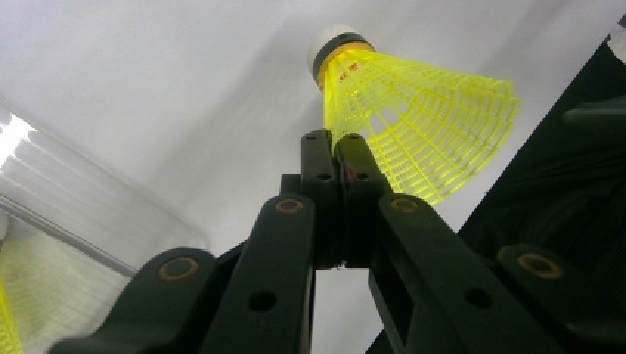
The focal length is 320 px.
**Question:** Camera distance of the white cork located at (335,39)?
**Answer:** Somewhere near 4.5 inches.

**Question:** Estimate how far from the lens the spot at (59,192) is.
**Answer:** I'd estimate 6.4 inches.

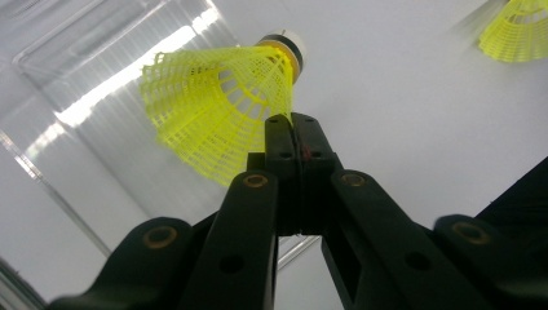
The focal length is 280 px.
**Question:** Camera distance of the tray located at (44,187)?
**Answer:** Somewhere near 9.6 inches.

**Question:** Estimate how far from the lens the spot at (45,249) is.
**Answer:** I'd estimate 9.7 inches.

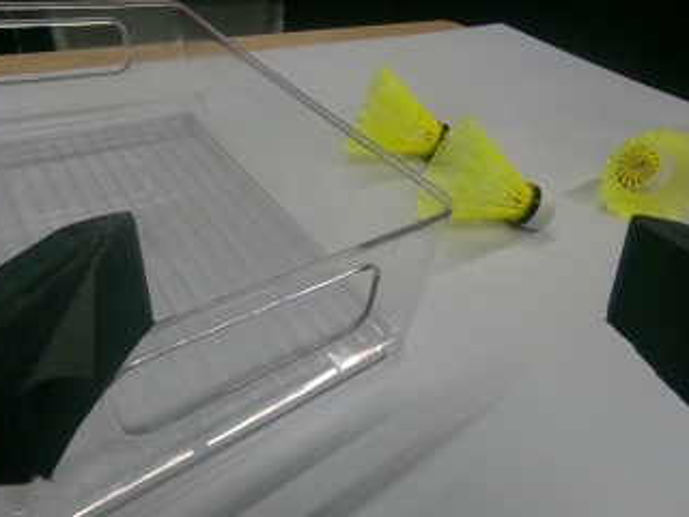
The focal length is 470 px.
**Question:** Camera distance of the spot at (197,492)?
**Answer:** Somewhere near 6.1 inches.

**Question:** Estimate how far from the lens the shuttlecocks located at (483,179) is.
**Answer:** I'd estimate 10.5 inches.

